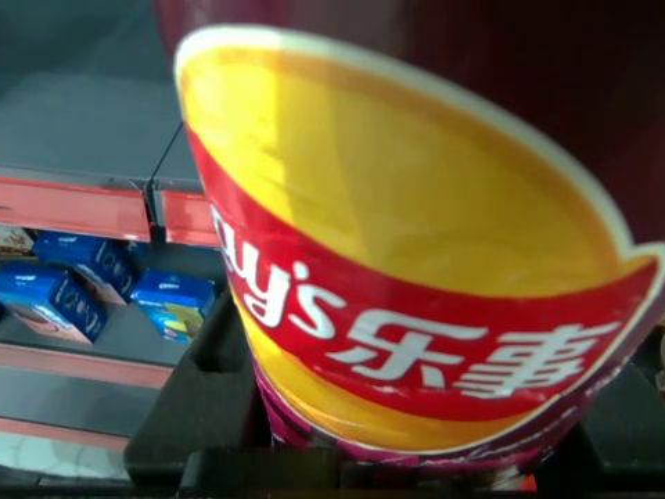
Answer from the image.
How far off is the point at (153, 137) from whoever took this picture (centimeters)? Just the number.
39.2
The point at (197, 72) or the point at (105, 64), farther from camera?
point at (105, 64)
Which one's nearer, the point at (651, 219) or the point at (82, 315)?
point at (651, 219)
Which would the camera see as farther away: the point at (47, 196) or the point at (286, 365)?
point at (47, 196)
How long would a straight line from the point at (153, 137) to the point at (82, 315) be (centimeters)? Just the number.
41.1
